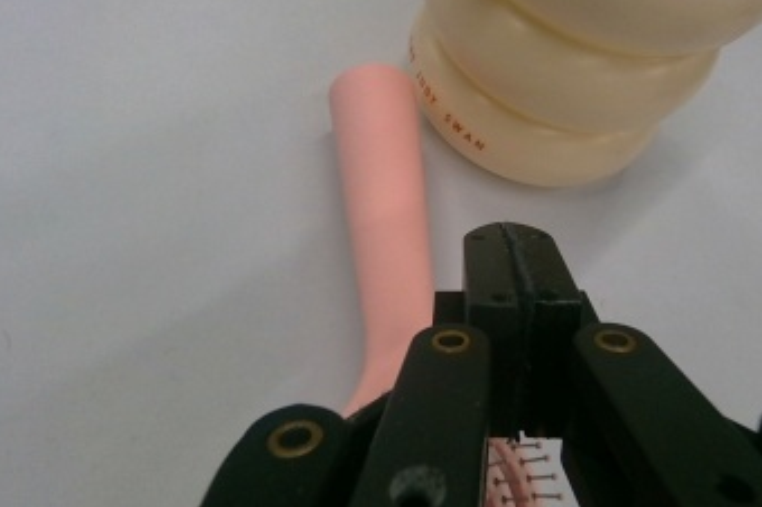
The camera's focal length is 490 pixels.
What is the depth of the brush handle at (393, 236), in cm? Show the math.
Real size ≈ 2.4 cm
Endpoints: (352, 239), (426, 235)
Size in pixels = sqrt((426 - 352)^2 + (239 - 235)^2) = 74 px
Depth = focal length * real size / size in pixels = 490 * 2.4 / 74 = 15.9 cm
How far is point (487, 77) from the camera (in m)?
0.147
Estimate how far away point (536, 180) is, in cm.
17.7
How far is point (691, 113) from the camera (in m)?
0.231
